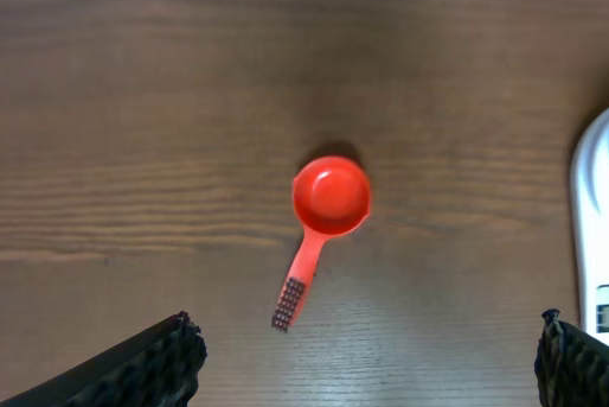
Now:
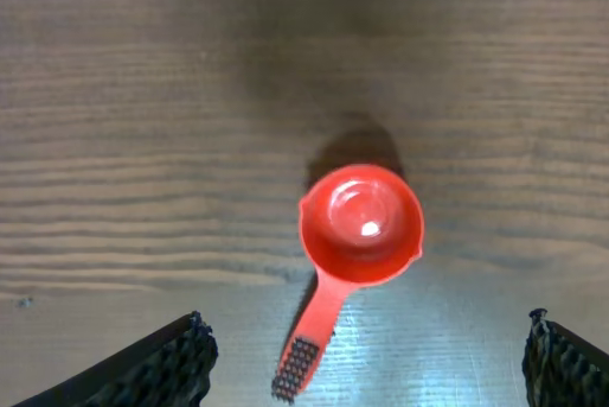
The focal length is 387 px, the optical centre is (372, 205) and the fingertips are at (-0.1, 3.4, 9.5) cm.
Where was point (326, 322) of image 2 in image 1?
[309, 264]
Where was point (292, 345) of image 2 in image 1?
[286, 285]
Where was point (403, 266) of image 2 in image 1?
[359, 222]
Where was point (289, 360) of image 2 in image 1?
[285, 296]
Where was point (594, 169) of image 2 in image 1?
[491, 164]
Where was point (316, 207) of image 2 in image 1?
[302, 185]
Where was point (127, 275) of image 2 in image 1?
[177, 240]
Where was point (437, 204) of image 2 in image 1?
[386, 190]
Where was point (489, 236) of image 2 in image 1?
[423, 211]
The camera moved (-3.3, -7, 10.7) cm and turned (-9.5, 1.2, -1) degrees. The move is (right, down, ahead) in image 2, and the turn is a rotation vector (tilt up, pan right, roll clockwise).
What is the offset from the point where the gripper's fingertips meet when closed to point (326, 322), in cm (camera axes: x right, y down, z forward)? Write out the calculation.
Same point in image 1: (309, 264)
Lens distortion: small
With the camera's turn undone = (309, 264) rotated by (9.5, -1.2, 1) degrees = (301, 198)
Shift in y = 198 - 322 = -124 px
Pixels from centre = 198 - 205 = -7 px
Depth = (focal length * move down - pixels from centre * move ahead) / shift = (387 * (-7) - (-7) * 10.7) / (-124) = (-2709 - (-74.9)) / (-124) = -2634.1 / (-124) = 21.2 cm
Right of the camera = (x - centre x) * depth / focal length = (326 - 372) * 21.2 / 387 = -2.5 cm
Down from the camera = (y - centre y) * depth / focal length = (322 - 205) * 21.2 / 387 = 6.4 cm
From the fingertips = (right, down, depth) - fingertips = (-2.5, 6.4, 21.2) - (-0.1, 3.4, 9.5) = (-2.4, 3.0, 11.7) cm
Between the fingers? no
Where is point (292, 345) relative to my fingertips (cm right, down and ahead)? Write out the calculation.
Same point in image 1: (286, 285)
Lens distortion: small
With the camera's turn undone = (286, 285) rotated by (9.5, -1.2, 1) degrees = (278, 218)
Shift in y = 218 - 345 = -127 px
Pixels from centre = 218 - 205 = 13 px
Depth = (focal length * move down - pixels from centre * move ahead) / shift = (387 * (-7) - 13 * 10.7) / (-127) = (-2709 - 139.1) / (-127) = -2848.1 / (-127) = 22.4 cm
Right of the camera = (x - centre x) * depth / focal length = (292 - 372) * 22.4 / 387 = -4.6 cm
Down from the camera = (y - centre y) * depth / focal length = (345 - 205) * 22.4 / 387 = 8.1 cm
From the fingertips = (right, down, depth) - fingertips = (-4.6, 8.1, 22.4) - (-0.1, 3.4, 9.5) = (-4.5, 4.7, 12.9) cm
Between the fingers? no
